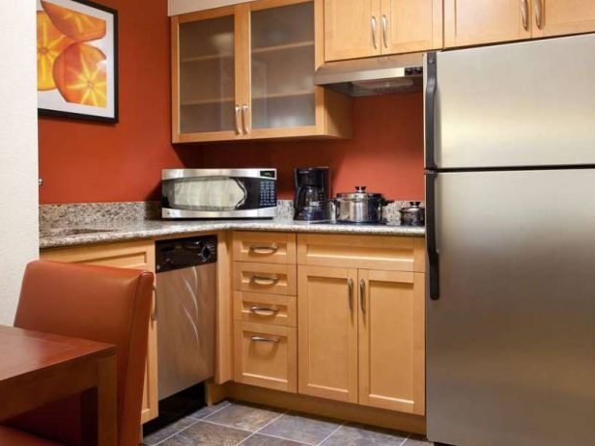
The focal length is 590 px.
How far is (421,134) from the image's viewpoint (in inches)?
119

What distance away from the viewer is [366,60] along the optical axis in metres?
2.81

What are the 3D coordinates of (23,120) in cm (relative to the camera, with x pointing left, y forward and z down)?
(79, 174, -30)

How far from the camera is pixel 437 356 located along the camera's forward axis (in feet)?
7.80

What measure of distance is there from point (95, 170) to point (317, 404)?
1.60 m

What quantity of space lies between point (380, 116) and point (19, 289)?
2.03 meters

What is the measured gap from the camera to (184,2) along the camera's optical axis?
3407 mm

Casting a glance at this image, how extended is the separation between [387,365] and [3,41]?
186 centimetres

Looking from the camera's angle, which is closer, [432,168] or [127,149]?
[432,168]

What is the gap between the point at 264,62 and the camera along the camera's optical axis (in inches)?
125

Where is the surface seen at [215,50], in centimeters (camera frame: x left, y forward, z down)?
(45, 333, -96)

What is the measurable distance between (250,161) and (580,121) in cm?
197

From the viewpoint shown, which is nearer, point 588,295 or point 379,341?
point 588,295

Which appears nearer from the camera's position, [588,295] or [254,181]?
[588,295]

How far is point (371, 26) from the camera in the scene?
2.80 metres

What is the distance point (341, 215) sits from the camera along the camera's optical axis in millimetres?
2970

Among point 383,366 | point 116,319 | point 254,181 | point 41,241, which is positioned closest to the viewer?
point 116,319

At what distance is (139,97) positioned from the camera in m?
3.27

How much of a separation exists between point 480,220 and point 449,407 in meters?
0.77

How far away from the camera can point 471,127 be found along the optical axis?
7.40 ft

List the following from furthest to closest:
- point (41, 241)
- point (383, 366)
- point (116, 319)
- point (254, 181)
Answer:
point (254, 181) → point (383, 366) → point (41, 241) → point (116, 319)

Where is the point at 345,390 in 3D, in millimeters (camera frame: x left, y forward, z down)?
(-214, 2648, 748)

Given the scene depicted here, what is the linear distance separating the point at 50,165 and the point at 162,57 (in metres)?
1.01
